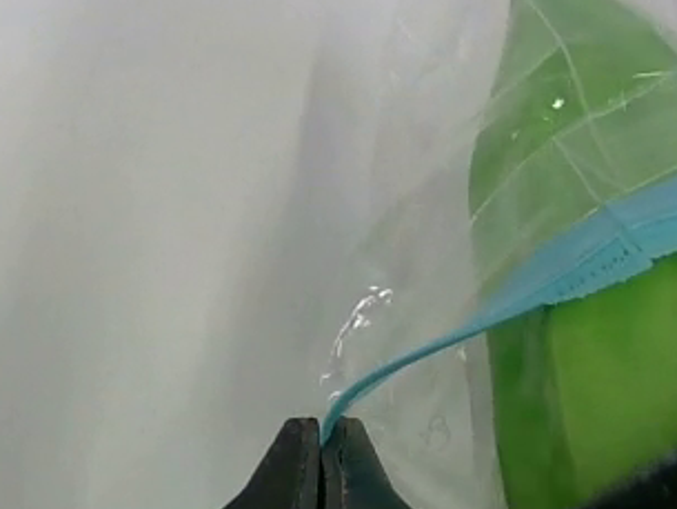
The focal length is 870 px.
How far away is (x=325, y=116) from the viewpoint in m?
0.274

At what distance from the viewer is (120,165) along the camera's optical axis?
231 millimetres

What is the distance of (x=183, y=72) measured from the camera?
0.827 ft

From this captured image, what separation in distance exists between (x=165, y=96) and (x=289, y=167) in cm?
4.1

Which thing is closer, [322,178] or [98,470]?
[98,470]

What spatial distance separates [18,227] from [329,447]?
0.388 ft

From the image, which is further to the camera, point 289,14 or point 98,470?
point 289,14

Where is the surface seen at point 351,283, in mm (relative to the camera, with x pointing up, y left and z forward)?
(-9, -4, 256)

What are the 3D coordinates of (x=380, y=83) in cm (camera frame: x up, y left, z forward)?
(5.6, -1.4, 29.2)

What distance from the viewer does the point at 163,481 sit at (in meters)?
0.206

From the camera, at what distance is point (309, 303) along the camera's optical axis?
0.808 feet

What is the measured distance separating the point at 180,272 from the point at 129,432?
0.045 meters

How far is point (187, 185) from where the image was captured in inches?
9.41

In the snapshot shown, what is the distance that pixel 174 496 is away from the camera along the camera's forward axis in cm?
20.6

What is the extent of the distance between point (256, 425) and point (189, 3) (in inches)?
4.97

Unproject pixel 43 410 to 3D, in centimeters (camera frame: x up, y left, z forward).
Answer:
(-3.6, 6.9, 19.7)

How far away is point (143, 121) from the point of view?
0.239 meters

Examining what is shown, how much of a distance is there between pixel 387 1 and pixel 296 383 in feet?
0.474

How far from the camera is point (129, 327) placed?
0.216 meters
